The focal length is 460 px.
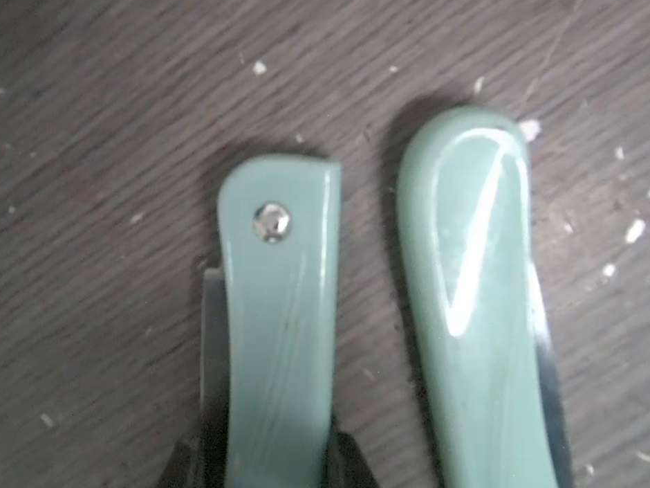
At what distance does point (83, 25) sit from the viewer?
7.6 centimetres

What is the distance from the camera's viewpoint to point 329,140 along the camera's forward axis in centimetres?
8.6

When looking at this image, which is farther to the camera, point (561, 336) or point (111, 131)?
point (561, 336)

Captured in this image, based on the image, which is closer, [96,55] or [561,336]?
[96,55]

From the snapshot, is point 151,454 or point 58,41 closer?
point 58,41

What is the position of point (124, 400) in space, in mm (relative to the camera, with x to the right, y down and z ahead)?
(-41, 30, 93)

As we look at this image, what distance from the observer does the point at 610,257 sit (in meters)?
0.098

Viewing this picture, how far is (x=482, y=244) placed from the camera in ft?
0.275

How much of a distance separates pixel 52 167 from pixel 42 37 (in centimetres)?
2.2

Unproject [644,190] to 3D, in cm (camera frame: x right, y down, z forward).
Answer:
(5.8, -1.0, 9.6)

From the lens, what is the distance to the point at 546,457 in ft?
0.313

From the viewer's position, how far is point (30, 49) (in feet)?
0.248

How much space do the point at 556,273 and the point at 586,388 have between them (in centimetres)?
2.4

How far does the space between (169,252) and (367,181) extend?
40 mm

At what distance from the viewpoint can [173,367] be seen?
0.092m

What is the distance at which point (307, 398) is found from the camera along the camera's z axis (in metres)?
0.086

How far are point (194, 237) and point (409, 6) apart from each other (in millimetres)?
56

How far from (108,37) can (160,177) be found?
0.026 meters

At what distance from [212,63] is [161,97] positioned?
11mm

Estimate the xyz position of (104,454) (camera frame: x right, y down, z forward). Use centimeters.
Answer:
(-4.6, 4.1, 9.5)

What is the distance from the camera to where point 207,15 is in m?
0.078
